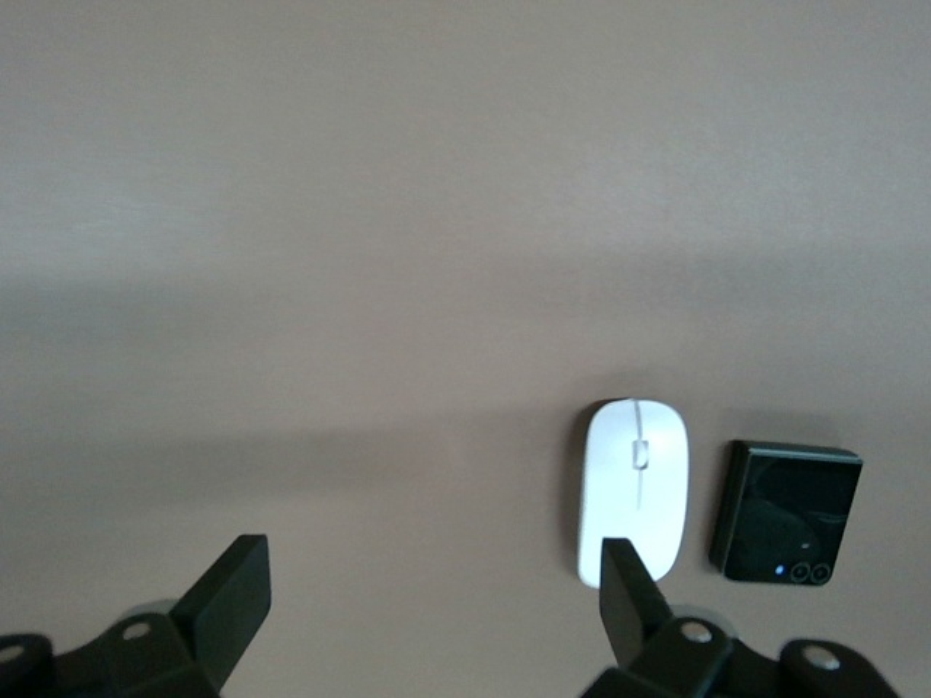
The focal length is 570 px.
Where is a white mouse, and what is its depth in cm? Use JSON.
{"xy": [634, 480], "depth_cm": 29.7}
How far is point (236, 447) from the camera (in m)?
0.295
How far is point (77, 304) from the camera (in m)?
0.274
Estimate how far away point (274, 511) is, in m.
0.304
